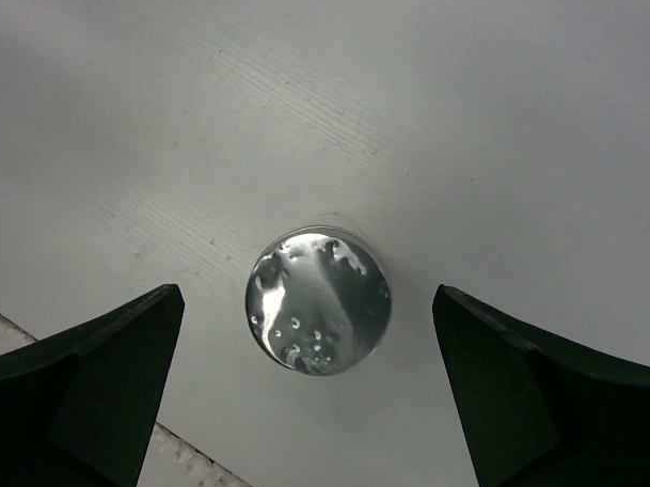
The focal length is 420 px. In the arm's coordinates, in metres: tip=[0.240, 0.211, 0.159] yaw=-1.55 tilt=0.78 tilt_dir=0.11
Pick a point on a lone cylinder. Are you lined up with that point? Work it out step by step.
Lone cylinder: pixel (319, 302)
Spot straight below the gripper: (309, 283)
Error right in the image ≈ 0.004 m
Error up in the image ≈ -0.008 m
Image right, in the arm's axes = (cos(yaw), sin(yaw)) = (cos(-1.55), sin(-1.55)) = (0.021, -1.000)
Image up, in the arm's axes = (-sin(yaw), cos(yaw)) = (1.000, 0.021)
Move = error right * image right + error up * image up = 0.004 * (0.021, -1.000) + (-0.008) * (1.000, 0.021) = (-0.008, -0.004) m
Goal = tip + move = (0.240, 0.211) + (-0.008, -0.004) = (0.232, 0.207) m
Distance to move = sqrt((-0.008)^2 + (-0.004)^2) = 0.009 m
Lined up (within 0.02 m)? 0.009 < 0.02, so yes
